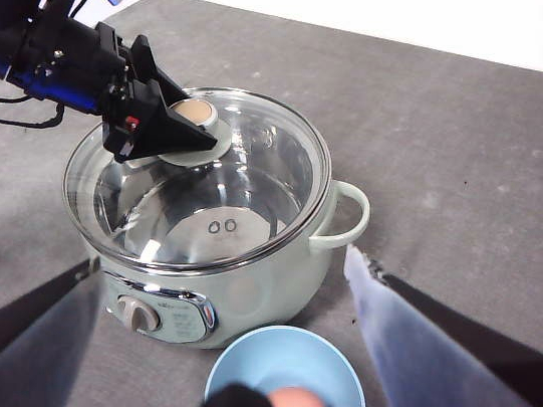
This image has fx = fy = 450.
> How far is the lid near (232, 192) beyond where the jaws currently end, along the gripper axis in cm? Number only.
35.8
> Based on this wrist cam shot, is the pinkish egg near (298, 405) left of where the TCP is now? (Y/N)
N
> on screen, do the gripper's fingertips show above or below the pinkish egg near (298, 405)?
above
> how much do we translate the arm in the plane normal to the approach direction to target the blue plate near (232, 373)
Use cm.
0.3 right, 21.8 down
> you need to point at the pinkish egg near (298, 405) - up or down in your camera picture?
down
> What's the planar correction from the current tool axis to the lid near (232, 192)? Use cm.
0.4 right, 12.6 down
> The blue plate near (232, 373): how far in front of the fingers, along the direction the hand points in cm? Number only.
18.3
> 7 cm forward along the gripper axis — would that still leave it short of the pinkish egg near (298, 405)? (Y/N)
Y
